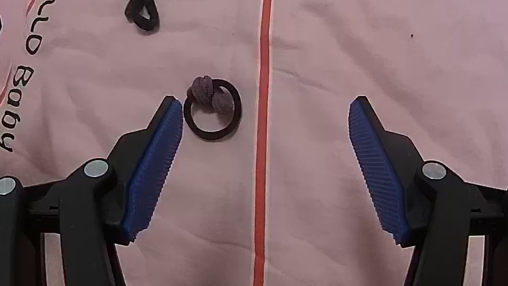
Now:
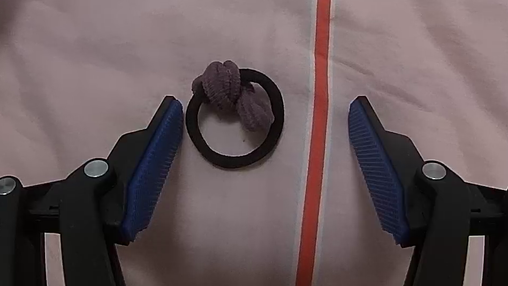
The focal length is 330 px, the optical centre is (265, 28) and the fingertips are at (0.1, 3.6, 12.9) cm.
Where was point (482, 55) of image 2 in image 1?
[380, 55]
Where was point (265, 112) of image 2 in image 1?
[228, 103]
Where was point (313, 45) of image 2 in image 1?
[259, 61]
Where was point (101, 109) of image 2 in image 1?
[131, 114]
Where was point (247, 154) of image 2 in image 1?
[220, 130]
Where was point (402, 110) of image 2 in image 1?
[320, 96]
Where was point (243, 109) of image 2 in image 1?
[215, 103]
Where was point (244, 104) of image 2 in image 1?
[215, 100]
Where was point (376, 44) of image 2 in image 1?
[300, 56]
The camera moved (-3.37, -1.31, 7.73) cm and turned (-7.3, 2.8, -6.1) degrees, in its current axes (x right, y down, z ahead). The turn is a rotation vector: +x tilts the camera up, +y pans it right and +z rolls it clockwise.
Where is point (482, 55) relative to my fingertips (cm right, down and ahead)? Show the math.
In image 1: (380, 55)
Lens distortion: too large to triangulate
Depth by eye ≈ 12.0 cm
Right of the camera ≈ 9.4 cm
Down from the camera ≈ 1.2 cm
From the fingertips = (right, down, depth) − fingertips = (9.4, 1.2, 12.0) − (0.1, 3.6, 12.9) = (9.3, -2.4, -0.9) cm
Between the fingers? no
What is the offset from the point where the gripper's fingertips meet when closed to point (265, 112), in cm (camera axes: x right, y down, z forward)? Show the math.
In image 1: (228, 103)
Lens distortion: small
Without the rotation = (228, 103) rotated by (7.3, -2.8, 6.1) degrees = (207, 55)
Disparity in x = 207 − 265 = -58 px
Pixels from centre = 207 − 265 = -58 px
Depth = (focal length × move right − pixels from centre × move ahead) / disparity = (330 × (-3.37) − (-58) × 7.73) / (-58) = (-1112.1 − (-448.34)) / (-58) = -663.76 / (-58) = 11.4 cm
Right of the camera = (x − centre x) × depth / focal length = (265 − 265) × 11.4 / 330 = 0.0 cm
Down from the camera = (y − centre y) × depth / focal length = (112 − 28) × 11.4 / 330 = 2.9 cm
From the fingertips = (right, down, depth) − fingertips = (0.0, 2.9, 11.4) − (0.1, 3.6, 12.9) = (-0.1, -0.7, -1.5) cm
Between the fingers? maybe
